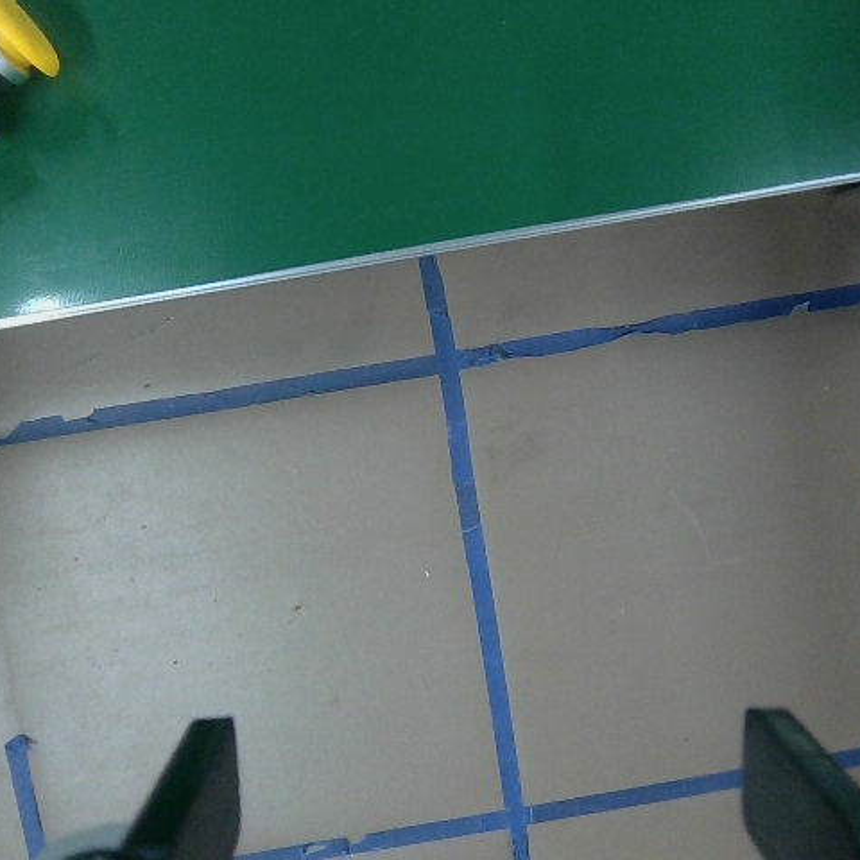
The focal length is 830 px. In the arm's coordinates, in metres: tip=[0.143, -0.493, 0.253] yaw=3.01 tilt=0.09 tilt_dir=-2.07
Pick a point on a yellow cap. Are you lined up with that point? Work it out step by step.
Yellow cap: pixel (18, 40)
Spot straight below the gripper: (432, 530)
Error right in the picture ~ -0.154 m
Error up in the picture ~ 0.205 m
Picture right, in the arm's axes = (cos(yaw), sin(yaw)) = (cos(3.01), sin(3.01)) = (-0.991, 0.131)
Picture up, in the arm's axes = (-sin(yaw), cos(yaw)) = (-0.131, -0.991)
Move = error right * picture right + error up * picture up = -0.154 * (-0.991, 0.131) + 0.205 * (-0.131, -0.991) = (0.126, -0.223) m
Goal = tip + move = (0.143, -0.493) + (0.126, -0.223) = (0.269, -0.716) m
Length of the move = sqrt(0.126**2 + (-0.223)**2) = 0.256 m
Lined up (within 0.02 m)? 0.256 >= 0.02, so no
